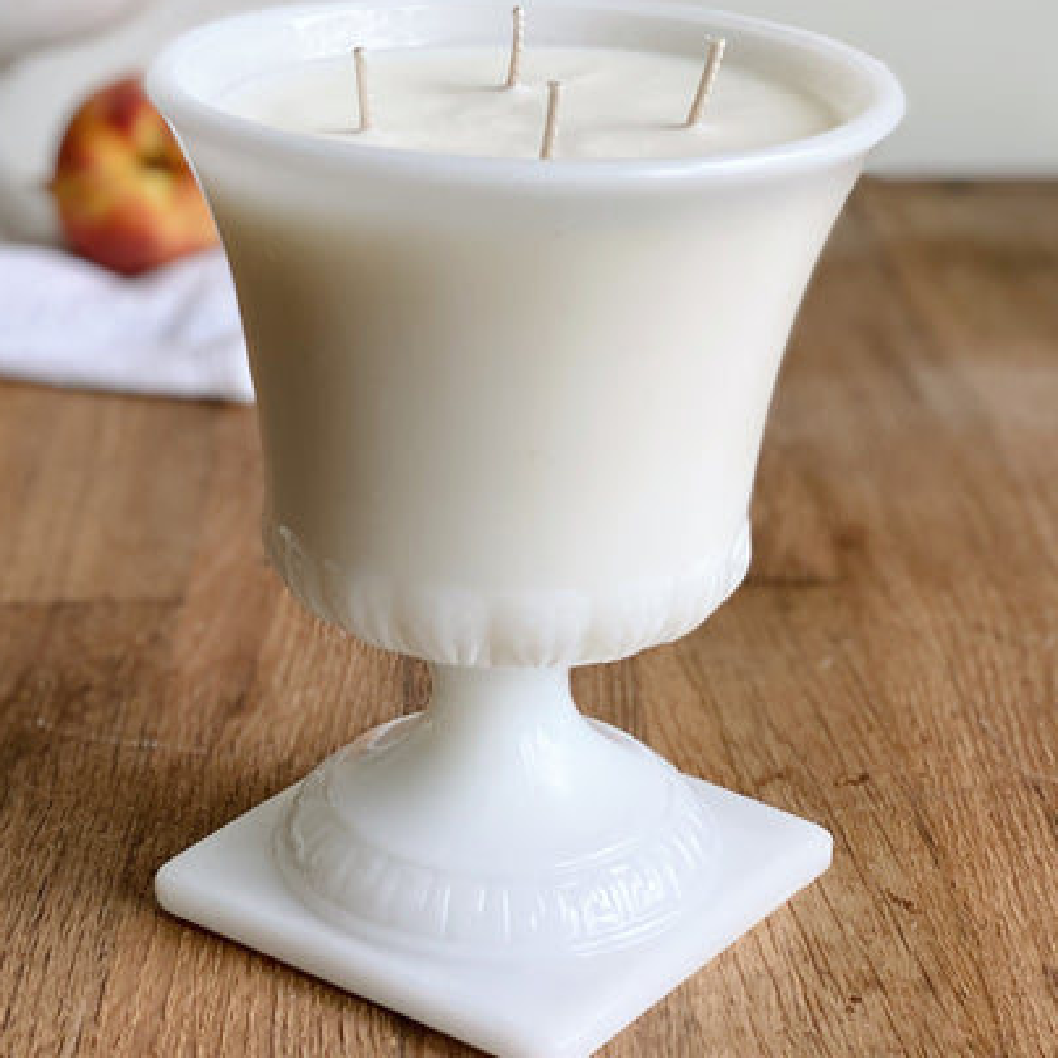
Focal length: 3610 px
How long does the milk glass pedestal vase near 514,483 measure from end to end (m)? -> 0.172 metres.
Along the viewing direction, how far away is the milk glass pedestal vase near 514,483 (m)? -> 0.585 metres.
